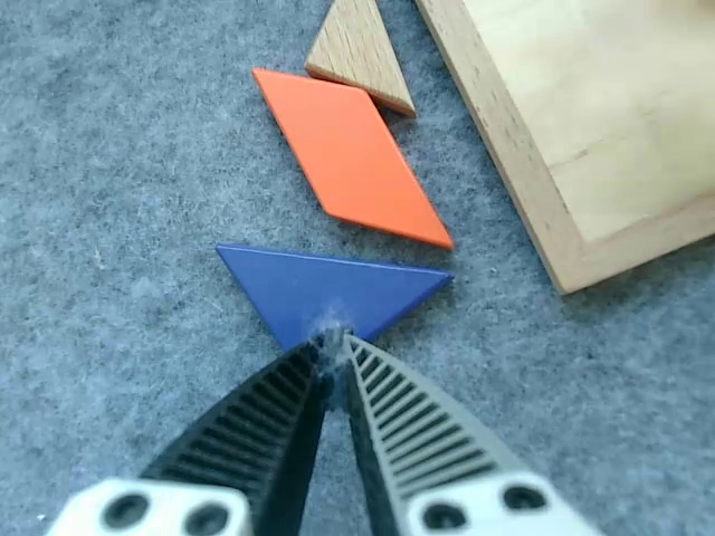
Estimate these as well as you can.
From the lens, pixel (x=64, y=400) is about 0.156 metres away.
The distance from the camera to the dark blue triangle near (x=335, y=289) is 0.133 metres.
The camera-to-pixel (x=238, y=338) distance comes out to 0.147 metres.
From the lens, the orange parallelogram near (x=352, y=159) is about 0.135 metres away.
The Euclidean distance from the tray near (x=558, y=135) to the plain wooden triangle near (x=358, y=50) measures 0.058 metres.
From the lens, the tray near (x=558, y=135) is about 0.131 metres away.
